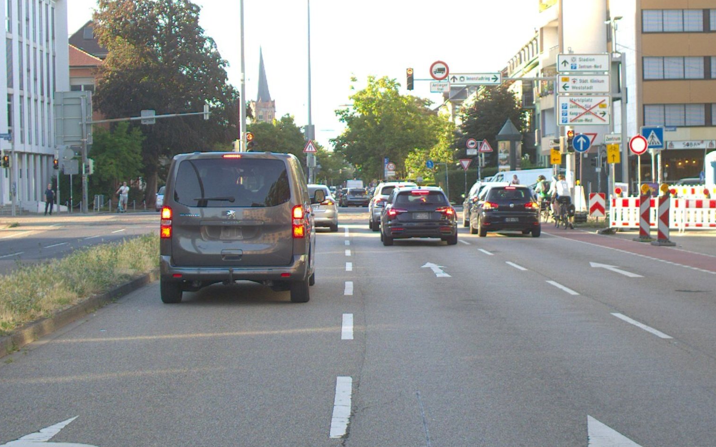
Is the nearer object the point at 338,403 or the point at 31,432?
the point at 31,432

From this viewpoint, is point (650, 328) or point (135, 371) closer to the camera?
point (135, 371)

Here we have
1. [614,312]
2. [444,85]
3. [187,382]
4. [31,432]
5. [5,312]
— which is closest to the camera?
[31,432]

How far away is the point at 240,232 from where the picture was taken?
1920 cm

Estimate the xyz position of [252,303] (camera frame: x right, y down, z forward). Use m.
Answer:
(-1.35, 1.01, 20.53)

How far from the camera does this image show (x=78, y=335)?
16.2 metres

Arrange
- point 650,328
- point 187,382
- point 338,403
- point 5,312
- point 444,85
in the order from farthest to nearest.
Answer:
point 444,85 > point 650,328 > point 5,312 > point 187,382 > point 338,403

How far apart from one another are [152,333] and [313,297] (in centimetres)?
359

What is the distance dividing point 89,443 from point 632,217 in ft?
133

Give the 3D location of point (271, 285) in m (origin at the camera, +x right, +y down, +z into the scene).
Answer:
(-1.07, 0.77, 19.93)

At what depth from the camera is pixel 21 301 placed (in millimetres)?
16115

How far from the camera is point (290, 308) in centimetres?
1970

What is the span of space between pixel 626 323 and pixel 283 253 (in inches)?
166

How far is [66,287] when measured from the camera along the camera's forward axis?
19921 mm

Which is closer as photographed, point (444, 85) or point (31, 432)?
point (31, 432)

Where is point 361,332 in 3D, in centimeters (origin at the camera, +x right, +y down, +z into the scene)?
(3, 111, 1657)

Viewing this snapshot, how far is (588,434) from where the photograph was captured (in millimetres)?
9997

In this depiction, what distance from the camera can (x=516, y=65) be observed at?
5879 cm

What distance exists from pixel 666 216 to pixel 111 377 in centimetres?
3000

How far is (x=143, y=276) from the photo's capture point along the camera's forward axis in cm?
2309

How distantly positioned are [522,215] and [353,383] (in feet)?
107

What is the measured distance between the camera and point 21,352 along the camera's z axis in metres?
14.2

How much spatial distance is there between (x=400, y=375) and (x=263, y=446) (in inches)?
141
